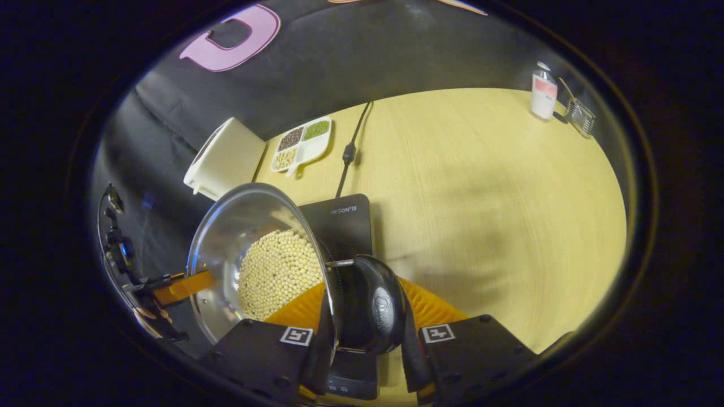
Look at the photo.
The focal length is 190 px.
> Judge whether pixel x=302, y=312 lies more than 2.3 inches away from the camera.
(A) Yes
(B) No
A
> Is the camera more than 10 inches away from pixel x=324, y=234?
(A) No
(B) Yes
A
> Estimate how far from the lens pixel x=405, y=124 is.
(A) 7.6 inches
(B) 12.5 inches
B
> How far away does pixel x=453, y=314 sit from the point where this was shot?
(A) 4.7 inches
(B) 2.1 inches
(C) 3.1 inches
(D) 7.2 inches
C
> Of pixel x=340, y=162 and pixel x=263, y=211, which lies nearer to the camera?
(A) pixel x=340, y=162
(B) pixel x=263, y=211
B
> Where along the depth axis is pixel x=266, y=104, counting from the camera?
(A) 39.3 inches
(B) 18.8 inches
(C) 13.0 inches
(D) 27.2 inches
C
